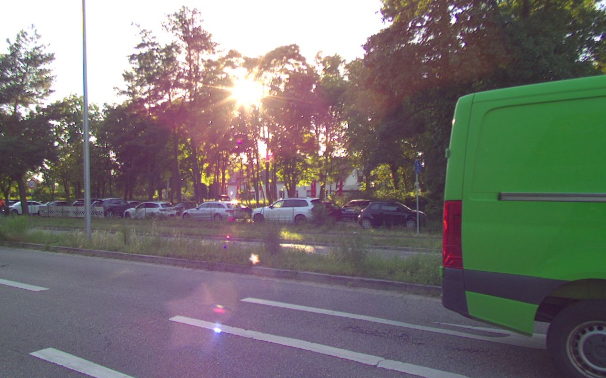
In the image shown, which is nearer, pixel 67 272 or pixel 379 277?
pixel 379 277

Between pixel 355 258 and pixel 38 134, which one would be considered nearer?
pixel 355 258

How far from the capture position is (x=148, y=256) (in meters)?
11.0

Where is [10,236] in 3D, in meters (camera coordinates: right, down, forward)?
(-8.79, 1.40, 13.98)

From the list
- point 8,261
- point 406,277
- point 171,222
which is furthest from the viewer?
point 171,222

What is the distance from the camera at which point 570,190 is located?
4.08 m

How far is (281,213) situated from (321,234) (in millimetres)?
6760

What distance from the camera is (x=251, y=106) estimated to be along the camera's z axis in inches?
1814

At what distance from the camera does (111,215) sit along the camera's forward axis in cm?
3858

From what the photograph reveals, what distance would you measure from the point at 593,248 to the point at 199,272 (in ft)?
22.6

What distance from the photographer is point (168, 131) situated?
46376 millimetres

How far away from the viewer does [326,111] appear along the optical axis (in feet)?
162

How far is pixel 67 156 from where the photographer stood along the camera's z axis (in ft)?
186

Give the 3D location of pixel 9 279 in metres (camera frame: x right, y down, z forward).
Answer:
(-5.38, 1.62, 8.51)

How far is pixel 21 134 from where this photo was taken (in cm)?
4029

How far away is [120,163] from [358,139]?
34.3 m

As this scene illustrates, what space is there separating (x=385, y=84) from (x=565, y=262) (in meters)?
19.9

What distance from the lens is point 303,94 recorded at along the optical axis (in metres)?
44.7

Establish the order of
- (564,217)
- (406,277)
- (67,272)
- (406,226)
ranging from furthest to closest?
(406,226)
(67,272)
(406,277)
(564,217)

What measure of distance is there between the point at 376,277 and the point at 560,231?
14.5ft

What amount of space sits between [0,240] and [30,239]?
1405 mm

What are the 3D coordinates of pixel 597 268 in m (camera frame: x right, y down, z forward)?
(2.07, 0.55, 3.93)

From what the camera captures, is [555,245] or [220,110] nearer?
[555,245]
